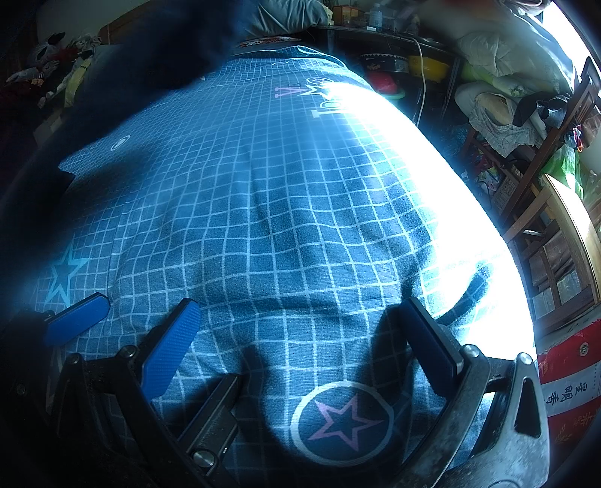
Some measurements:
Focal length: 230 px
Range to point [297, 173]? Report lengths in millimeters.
145 mm
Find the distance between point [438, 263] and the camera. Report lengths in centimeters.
10.4 cm
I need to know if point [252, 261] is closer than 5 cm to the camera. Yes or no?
no
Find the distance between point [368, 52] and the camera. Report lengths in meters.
0.675 m
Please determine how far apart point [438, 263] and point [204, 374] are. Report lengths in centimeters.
12.6 cm
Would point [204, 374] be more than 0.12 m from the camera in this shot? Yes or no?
no
